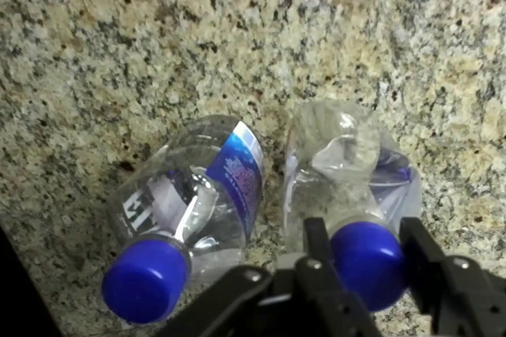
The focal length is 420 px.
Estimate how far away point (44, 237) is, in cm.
36.5
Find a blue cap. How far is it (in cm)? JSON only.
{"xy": [142, 285], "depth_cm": 15.9}
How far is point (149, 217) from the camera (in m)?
0.187
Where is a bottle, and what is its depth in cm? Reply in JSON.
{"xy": [181, 210], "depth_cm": 18.9}
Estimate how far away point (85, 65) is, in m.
0.302
